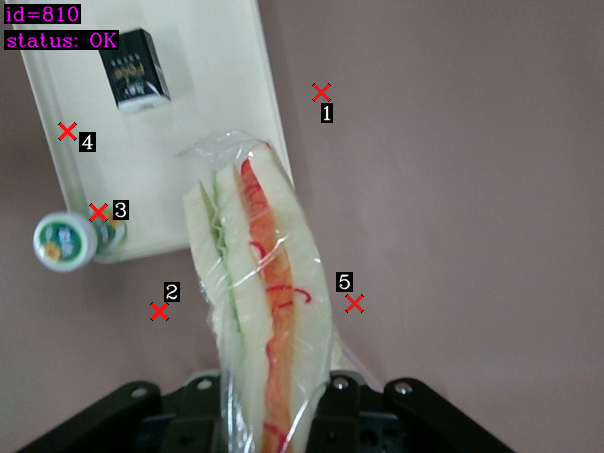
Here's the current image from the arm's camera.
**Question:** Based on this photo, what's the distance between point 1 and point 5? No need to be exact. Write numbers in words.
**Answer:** twenty-five centimetres

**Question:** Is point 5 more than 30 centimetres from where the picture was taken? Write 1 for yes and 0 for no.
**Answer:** 1

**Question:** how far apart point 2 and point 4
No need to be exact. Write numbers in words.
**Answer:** twenty-four centimetres

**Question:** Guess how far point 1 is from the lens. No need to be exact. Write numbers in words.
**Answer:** forty-one centimetres

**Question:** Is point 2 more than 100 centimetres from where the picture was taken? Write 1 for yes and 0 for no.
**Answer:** 0

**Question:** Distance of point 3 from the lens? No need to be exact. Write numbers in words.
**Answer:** forty-two centimetres

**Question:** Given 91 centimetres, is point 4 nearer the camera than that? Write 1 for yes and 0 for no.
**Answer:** 1

